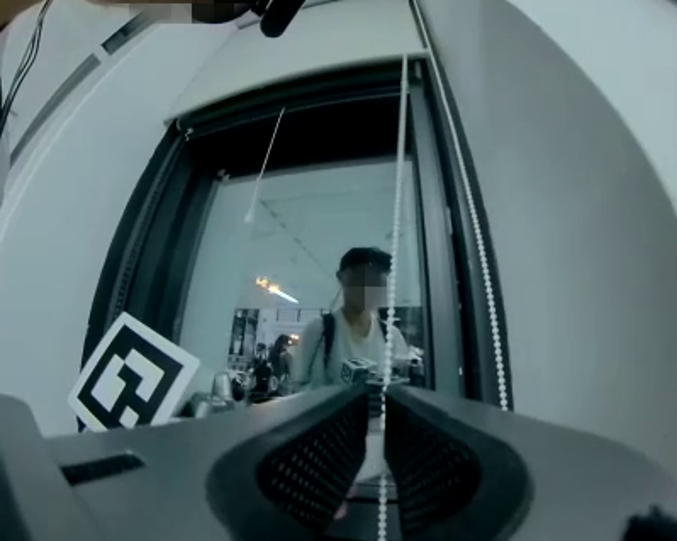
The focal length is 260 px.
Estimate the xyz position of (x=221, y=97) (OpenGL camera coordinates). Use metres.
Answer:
(-0.320, 0.444, -0.572)

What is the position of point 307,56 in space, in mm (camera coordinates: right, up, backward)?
(-95, 541, -537)

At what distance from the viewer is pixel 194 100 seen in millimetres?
606

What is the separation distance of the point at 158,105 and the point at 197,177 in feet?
0.80

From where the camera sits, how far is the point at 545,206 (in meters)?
0.14

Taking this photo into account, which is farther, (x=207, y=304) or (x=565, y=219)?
(x=207, y=304)

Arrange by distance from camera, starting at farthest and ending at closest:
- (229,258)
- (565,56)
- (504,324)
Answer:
(229,258)
(504,324)
(565,56)

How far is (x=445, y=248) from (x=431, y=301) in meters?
0.08

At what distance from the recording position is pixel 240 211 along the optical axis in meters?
0.78

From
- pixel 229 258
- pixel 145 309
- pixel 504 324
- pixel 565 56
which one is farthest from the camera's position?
pixel 229 258

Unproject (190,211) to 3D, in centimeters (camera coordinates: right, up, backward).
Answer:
(-43.8, 16.9, -70.6)

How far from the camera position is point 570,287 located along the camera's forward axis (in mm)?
113

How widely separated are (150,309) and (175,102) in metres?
0.61

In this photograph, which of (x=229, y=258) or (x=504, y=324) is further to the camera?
(x=229, y=258)

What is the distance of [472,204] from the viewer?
0.993 ft

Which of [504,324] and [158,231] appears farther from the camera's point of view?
[158,231]

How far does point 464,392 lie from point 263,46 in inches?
40.30

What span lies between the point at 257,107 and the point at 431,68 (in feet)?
1.44

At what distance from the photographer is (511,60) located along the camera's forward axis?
14.1 cm

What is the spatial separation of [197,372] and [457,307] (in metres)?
0.29

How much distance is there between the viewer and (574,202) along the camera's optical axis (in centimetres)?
10.3

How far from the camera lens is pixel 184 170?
0.67 meters

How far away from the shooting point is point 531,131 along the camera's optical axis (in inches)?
5.43
